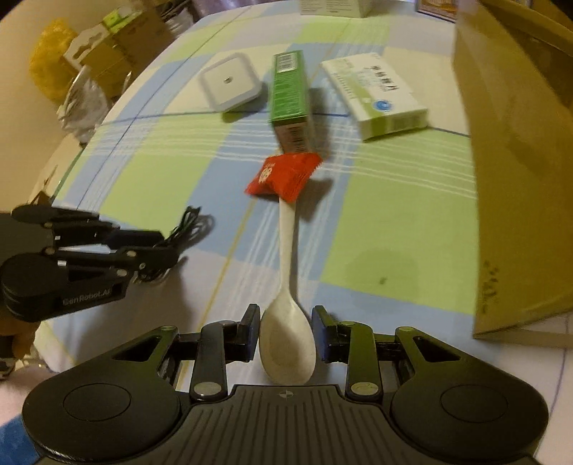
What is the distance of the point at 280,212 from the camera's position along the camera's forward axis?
0.209 metres

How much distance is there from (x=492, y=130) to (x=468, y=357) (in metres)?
0.173

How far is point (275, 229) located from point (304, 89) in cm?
12.5

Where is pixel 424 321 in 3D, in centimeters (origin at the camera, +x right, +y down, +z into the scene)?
(9.5, 5.0, 16.1)

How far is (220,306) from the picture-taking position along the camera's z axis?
0.201m

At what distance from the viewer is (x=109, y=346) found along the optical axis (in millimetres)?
212

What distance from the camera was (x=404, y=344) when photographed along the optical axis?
0.077 m

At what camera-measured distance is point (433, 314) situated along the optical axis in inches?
6.34

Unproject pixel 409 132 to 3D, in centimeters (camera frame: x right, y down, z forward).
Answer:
(12.0, -11.3, 22.3)

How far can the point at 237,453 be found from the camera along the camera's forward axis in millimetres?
38

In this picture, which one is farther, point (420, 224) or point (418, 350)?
point (420, 224)

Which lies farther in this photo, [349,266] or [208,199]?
[208,199]

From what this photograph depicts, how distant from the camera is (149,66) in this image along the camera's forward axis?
451 millimetres

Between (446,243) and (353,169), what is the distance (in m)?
0.100

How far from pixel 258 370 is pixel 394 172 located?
0.627 feet

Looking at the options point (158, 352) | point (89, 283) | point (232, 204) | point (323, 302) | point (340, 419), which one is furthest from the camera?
point (232, 204)

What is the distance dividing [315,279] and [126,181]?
0.900 ft

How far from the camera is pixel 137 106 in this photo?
0.380 metres

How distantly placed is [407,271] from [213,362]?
0.153m

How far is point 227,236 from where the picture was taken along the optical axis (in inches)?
8.85

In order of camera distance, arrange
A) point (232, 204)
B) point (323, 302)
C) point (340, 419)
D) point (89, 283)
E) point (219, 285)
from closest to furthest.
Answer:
point (340, 419)
point (89, 283)
point (323, 302)
point (219, 285)
point (232, 204)

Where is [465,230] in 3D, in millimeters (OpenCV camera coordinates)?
(140, -14, 176)

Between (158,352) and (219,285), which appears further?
(219,285)
